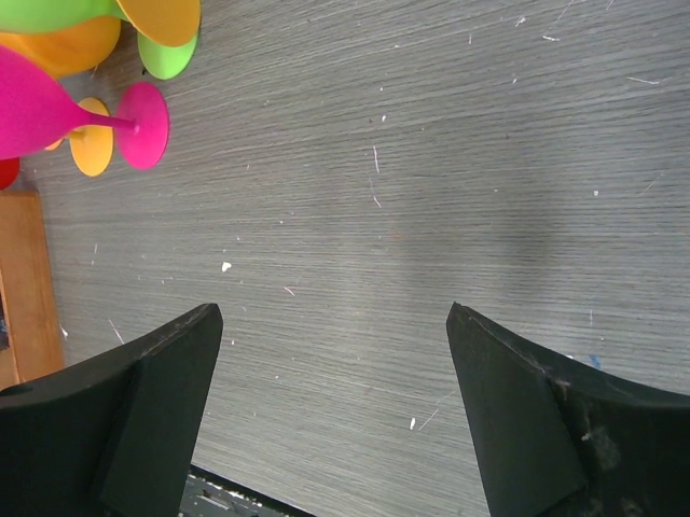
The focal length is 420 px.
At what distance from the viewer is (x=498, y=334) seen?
11.0 cm

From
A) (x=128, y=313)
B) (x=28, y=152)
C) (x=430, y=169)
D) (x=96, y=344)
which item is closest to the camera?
(x=430, y=169)

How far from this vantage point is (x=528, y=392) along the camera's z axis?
0.087 m

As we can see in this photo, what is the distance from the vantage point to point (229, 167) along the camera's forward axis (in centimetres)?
32.8

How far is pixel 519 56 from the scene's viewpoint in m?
0.218

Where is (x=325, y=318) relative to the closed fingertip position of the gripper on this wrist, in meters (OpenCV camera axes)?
(-0.008, 0.021, 0.149)

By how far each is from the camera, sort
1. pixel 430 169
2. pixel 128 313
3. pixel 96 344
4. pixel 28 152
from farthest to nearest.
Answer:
pixel 96 344 → pixel 128 313 → pixel 28 152 → pixel 430 169

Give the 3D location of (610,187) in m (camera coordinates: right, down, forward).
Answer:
(0.132, -0.037, 0.204)

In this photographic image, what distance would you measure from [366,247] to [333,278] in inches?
1.32

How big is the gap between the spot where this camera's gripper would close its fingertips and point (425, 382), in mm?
141

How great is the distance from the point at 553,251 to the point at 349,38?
0.177 metres

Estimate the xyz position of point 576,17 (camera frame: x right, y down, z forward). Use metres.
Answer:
(0.115, -0.119, 0.203)

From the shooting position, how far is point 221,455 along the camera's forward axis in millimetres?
371

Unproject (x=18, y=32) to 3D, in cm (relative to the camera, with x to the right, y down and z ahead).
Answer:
(-19.7, -14.2, 25.8)

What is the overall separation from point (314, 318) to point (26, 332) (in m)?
0.366

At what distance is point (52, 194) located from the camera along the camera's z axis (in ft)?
1.523

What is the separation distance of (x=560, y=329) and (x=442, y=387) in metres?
0.077

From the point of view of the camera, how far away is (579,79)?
8.08 inches

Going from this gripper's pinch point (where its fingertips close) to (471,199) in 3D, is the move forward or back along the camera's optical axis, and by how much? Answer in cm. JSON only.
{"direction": "forward", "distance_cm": 8.9}

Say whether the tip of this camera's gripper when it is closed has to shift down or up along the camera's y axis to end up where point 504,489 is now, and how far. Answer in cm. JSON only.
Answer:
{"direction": "down", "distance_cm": 3.6}

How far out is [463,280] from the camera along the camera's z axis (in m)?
0.246

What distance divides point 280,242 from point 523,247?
0.540 feet

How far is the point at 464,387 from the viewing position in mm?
131

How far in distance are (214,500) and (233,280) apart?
210mm

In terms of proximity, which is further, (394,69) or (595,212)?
(394,69)

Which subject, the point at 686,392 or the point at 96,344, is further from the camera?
the point at 96,344

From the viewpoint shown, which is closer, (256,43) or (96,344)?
(256,43)
